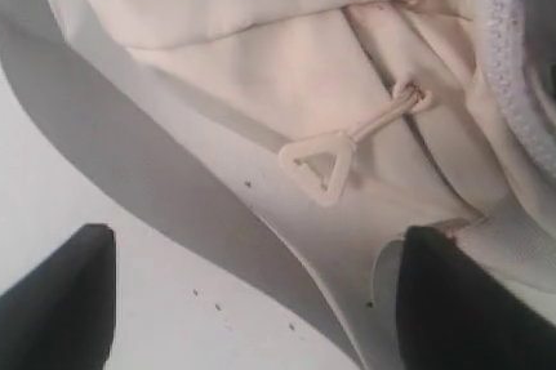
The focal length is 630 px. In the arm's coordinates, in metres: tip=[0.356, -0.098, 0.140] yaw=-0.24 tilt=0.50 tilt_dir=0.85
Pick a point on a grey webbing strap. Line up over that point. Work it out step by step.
Grey webbing strap: pixel (128, 150)
Where the gripper would land: (172, 203)
Error right in the image ~ -0.018 m
Error up in the image ~ 0.021 m
Image right, in the arm's axes = (cos(yaw), sin(yaw)) = (cos(-0.24), sin(-0.24)) = (0.971, -0.238)
Image up, in the arm's axes = (-sin(yaw), cos(yaw)) = (0.238, 0.971)
Move = error right * image right + error up * image up = -0.018 * (0.971, -0.238) + 0.021 * (0.238, 0.971) = (-0.012, 0.025) m
Target = tip + move = (0.356, -0.098) + (-0.012, 0.025) = (0.344, -0.073) m
Distance to move = sqrt((-0.012)**2 + 0.025**2) = 0.028 m
Lined up before the move (within 0.02 m)? 0.028 >= 0.02, so no
